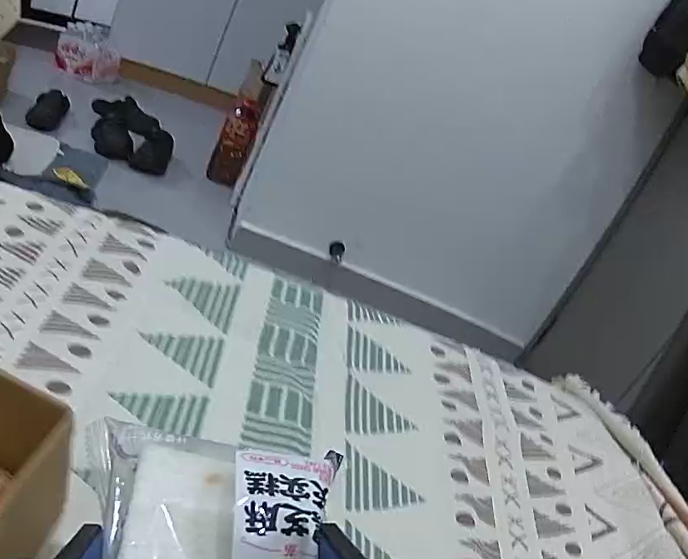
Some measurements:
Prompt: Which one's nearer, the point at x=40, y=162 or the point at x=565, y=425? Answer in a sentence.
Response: When the point at x=40, y=162 and the point at x=565, y=425 are compared by distance to the camera, the closer is the point at x=565, y=425.

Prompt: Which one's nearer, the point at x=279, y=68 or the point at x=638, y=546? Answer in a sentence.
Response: When the point at x=279, y=68 and the point at x=638, y=546 are compared by distance to the camera, the closer is the point at x=638, y=546.

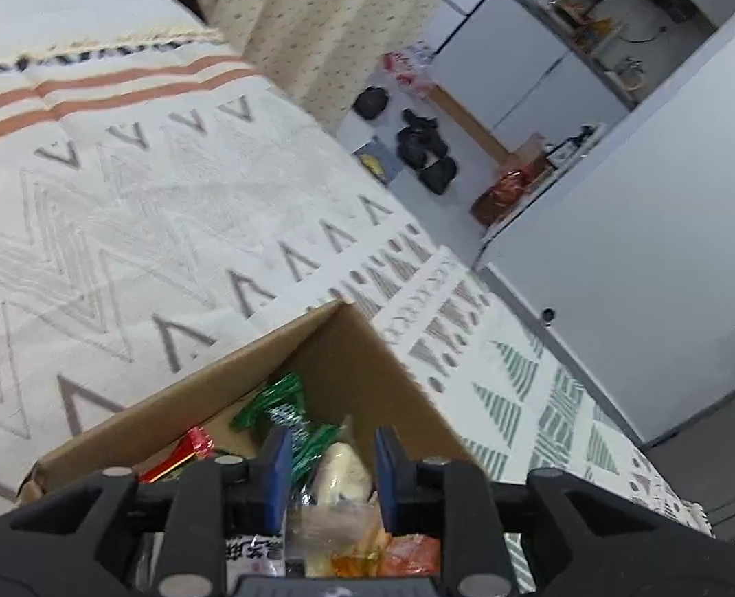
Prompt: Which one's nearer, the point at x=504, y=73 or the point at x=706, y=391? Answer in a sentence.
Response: When the point at x=504, y=73 and the point at x=706, y=391 are compared by distance to the camera, the closer is the point at x=706, y=391.

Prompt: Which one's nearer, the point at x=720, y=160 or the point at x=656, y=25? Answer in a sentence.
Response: When the point at x=720, y=160 and the point at x=656, y=25 are compared by distance to the camera, the closer is the point at x=720, y=160.

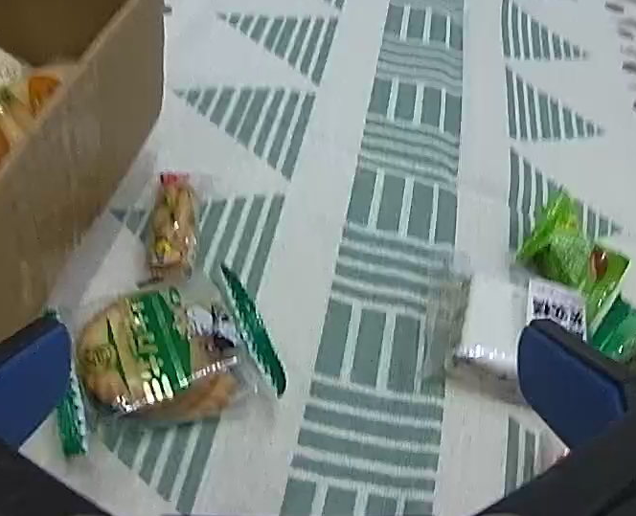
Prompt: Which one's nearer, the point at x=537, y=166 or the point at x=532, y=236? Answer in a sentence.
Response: When the point at x=537, y=166 and the point at x=532, y=236 are compared by distance to the camera, the closer is the point at x=532, y=236.

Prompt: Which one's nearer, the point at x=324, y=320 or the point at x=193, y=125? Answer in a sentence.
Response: When the point at x=324, y=320 and the point at x=193, y=125 are compared by distance to the camera, the closer is the point at x=324, y=320.

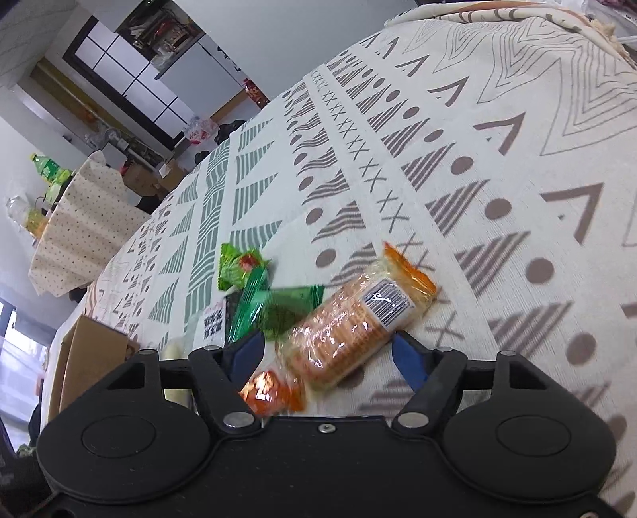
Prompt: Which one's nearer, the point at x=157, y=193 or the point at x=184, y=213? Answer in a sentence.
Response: When the point at x=157, y=193 and the point at x=184, y=213 are compared by distance to the camera, the closer is the point at x=184, y=213.

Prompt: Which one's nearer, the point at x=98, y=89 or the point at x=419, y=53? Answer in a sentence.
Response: When the point at x=98, y=89 and the point at x=419, y=53 are compared by distance to the camera, the closer is the point at x=419, y=53.

